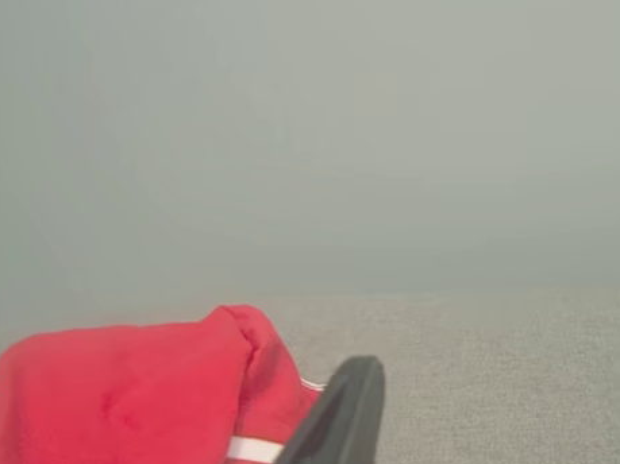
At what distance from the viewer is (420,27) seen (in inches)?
27.94

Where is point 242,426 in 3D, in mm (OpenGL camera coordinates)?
(-25, -77, -277)

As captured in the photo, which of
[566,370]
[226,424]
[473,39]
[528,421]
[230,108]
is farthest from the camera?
[230,108]

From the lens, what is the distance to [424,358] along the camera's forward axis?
384 millimetres

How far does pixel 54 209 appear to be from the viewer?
881mm

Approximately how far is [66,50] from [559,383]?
0.65m

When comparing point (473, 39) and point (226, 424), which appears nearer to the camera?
point (226, 424)

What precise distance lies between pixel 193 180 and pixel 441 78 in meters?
0.30

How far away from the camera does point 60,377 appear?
29.4 cm

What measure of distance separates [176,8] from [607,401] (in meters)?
0.61

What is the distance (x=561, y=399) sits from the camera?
1.034 feet

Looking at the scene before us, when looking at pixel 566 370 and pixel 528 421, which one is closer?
pixel 528 421

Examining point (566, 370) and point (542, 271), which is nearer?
point (566, 370)

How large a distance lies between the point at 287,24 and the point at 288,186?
0.17 metres

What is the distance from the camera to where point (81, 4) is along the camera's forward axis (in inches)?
30.79

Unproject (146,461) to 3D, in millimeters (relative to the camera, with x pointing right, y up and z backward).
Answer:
(-55, -82, -257)

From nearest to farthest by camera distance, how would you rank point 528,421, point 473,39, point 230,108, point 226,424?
point 226,424 < point 528,421 < point 473,39 < point 230,108

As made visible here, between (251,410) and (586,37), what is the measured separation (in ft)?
1.86

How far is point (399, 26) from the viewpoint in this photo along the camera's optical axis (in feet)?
2.35

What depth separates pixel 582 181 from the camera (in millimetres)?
724

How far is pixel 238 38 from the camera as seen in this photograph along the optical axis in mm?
758

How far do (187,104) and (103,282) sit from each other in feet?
0.83

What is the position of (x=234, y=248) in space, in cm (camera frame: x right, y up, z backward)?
(-8.2, -2.2, -85.3)
